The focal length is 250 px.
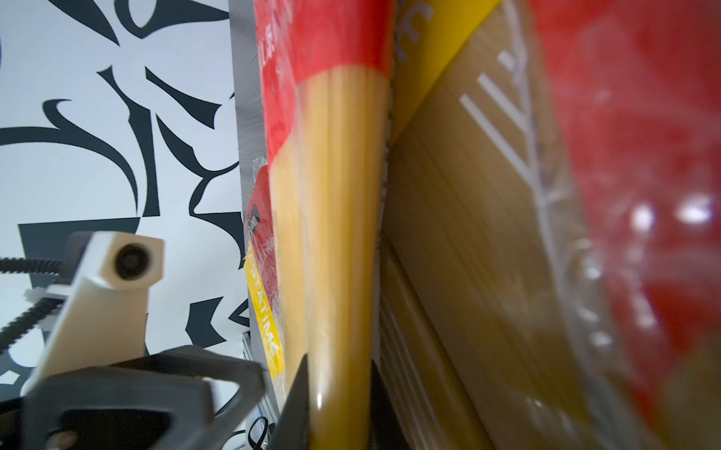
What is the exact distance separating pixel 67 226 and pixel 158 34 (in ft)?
1.022

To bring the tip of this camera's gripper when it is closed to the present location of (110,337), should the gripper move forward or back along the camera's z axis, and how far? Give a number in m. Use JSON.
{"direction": "forward", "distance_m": 0.050}

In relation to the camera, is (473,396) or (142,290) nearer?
(473,396)

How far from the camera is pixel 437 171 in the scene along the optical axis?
0.079 meters

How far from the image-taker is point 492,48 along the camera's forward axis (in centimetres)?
6.1

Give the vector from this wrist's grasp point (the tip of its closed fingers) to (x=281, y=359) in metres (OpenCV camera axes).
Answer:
(-0.060, 0.067, 0.146)

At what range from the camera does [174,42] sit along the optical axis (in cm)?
40.9

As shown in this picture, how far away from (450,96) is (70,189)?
1.759 ft

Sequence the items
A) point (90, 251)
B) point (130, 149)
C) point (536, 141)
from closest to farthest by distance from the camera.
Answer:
point (536, 141)
point (90, 251)
point (130, 149)

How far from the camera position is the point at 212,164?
472 millimetres

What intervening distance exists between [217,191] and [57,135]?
0.707 ft

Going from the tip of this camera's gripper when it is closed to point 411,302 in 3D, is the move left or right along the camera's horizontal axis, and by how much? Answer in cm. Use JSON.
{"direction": "right", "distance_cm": 2.7}

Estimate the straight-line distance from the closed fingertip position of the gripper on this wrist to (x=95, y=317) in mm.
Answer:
143

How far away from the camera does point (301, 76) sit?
0.208 ft

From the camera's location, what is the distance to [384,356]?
0.113 m

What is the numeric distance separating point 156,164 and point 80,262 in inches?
13.75

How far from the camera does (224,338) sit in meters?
0.545

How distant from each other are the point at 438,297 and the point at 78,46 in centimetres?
55.3

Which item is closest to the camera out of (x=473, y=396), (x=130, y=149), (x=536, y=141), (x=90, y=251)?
(x=536, y=141)

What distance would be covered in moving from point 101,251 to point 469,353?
0.188 metres

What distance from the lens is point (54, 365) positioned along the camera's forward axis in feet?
0.394

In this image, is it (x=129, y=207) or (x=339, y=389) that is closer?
(x=339, y=389)

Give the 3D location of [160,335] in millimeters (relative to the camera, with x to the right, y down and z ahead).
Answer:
(-349, 191, 479)

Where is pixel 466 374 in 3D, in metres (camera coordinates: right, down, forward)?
(0.038, 0.043, 0.079)

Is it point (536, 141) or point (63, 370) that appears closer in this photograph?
point (536, 141)

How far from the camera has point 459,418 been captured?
0.084 m

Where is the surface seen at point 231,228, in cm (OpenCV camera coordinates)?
(-22.9, 0.1, 51.1)
